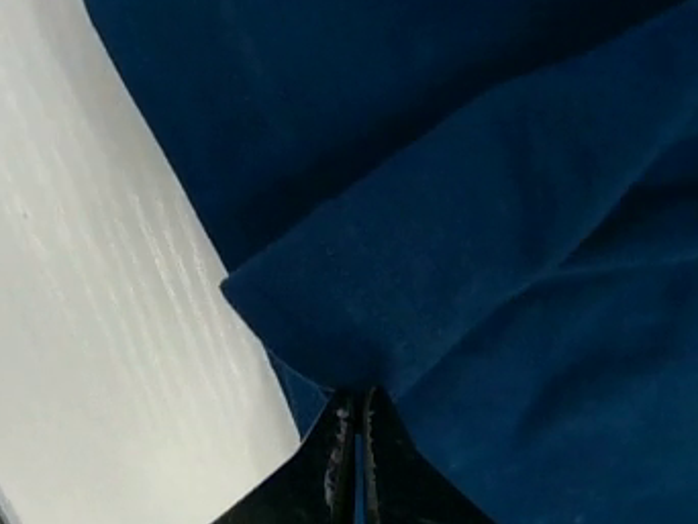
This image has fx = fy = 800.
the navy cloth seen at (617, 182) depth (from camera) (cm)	15
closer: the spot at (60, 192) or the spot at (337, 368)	spot at (337, 368)
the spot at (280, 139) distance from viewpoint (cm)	17
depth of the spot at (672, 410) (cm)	18
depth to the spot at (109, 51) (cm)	16
